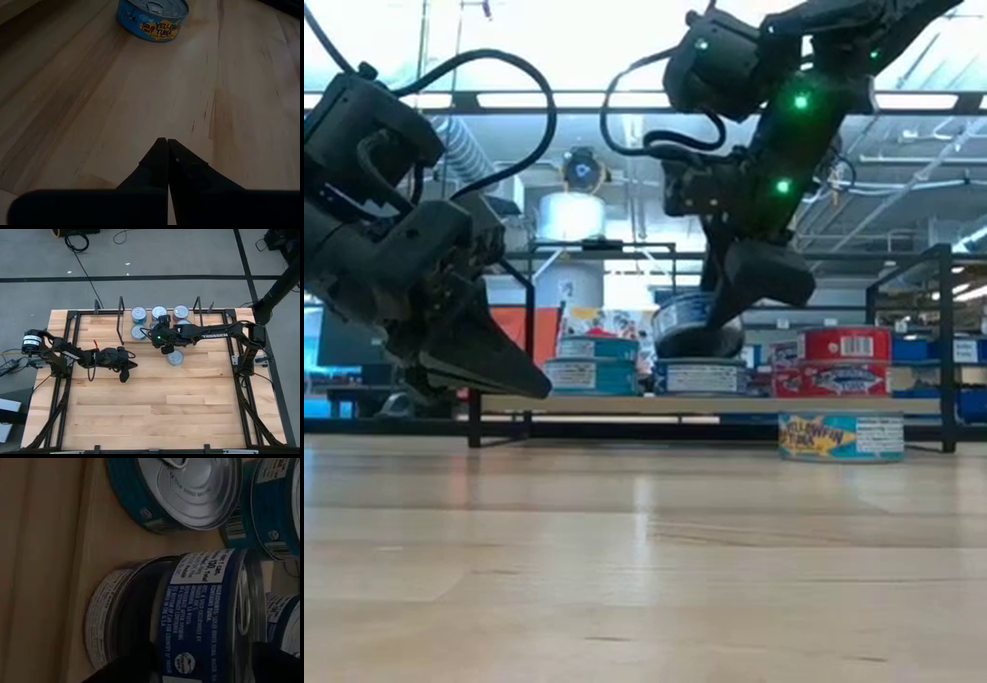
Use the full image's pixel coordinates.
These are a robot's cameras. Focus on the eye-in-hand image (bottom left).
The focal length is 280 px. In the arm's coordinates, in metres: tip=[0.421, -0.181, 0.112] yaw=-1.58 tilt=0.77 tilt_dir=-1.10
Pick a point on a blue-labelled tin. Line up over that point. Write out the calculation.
Blue-labelled tin: pixel (199, 622)
Where the gripper would land: (201, 653)
Gap right in the picture ~ -0.005 m
Gap up in the picture ~ 0.012 m
Picture right, in the arm's axes = (cos(yaw), sin(yaw)) = (cos(-1.58), sin(-1.58)) = (-0.009, -1.000)
Picture up, in the arm's axes = (-sin(yaw), cos(yaw)) = (1.000, -0.009)
Move = gap right * picture right + gap up * picture up = -0.005 * (-0.009, -1.000) + 0.012 * (1.000, -0.009) = (0.012, 0.005) m
Goal = tip + move = (0.421, -0.181) + (0.012, 0.005) = (0.433, -0.176) m
Distance to move = sqrt(0.012**2 + 0.005**2) = 0.013 m
Already lined up (within 0.02 m)? 0.013 < 0.02, so yes
